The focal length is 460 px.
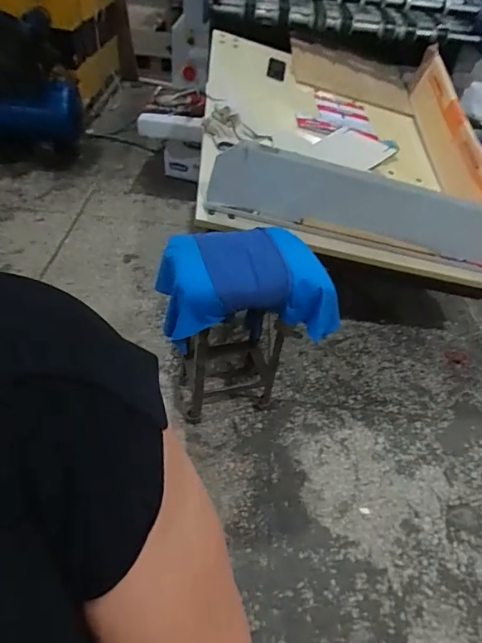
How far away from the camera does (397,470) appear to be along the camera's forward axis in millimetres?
1348

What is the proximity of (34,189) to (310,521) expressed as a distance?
1892 mm

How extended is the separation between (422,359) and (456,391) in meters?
0.162

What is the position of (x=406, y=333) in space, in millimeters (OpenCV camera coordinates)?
(631, 46, 1776)

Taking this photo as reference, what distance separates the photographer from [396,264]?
1.410m

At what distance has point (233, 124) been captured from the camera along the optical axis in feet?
4.786

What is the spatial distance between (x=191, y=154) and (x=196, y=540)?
213.4 cm

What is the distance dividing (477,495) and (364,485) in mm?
323

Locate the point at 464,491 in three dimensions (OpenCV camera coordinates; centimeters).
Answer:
(63.3, 48.3, 131.8)

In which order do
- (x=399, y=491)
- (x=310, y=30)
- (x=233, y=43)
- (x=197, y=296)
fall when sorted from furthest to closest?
1. (x=310, y=30)
2. (x=233, y=43)
3. (x=399, y=491)
4. (x=197, y=296)

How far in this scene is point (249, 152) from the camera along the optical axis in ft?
3.694

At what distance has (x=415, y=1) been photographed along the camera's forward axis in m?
1.957

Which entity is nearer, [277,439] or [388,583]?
[388,583]

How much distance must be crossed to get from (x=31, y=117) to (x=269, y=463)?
192.7cm

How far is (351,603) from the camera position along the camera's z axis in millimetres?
1090

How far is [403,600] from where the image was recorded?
1102 millimetres

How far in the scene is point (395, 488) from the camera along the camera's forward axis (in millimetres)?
1303

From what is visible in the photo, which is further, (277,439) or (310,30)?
(310,30)

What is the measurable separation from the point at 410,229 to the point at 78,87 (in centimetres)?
176.6

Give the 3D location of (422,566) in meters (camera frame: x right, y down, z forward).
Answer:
(0.456, 0.614, 1.166)

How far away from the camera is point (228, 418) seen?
4.610ft

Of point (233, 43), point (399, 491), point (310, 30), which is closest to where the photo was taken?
point (399, 491)

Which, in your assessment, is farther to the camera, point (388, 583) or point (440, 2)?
point (440, 2)
